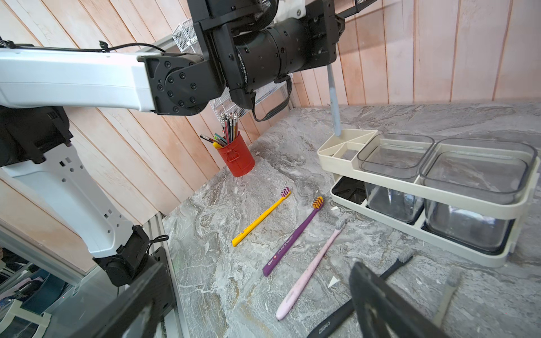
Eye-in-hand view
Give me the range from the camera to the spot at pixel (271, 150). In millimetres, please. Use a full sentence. Along the camera's viewing axis, the spot at pixel (271, 150) is 687mm out.
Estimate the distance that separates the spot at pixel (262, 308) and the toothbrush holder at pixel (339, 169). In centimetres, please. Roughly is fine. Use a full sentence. Measured point to point, the spot at pixel (262, 308) and the toothbrush holder at pixel (339, 169) are 25cm apart.
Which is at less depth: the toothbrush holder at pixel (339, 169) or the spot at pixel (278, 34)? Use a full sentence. Comparing the toothbrush holder at pixel (339, 169) and the spot at pixel (278, 34), the smaller distance from the camera belongs to the spot at pixel (278, 34).
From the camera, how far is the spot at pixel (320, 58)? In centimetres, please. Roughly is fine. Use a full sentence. In camera coordinates, the spot at pixel (320, 58) has a depth of 24cm.
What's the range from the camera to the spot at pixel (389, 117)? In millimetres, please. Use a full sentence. In camera coordinates, the spot at pixel (389, 117) has a depth of 510mm.
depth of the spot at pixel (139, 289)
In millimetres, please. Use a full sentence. Along the camera's viewing axis, the spot at pixel (139, 289) is 76mm out.
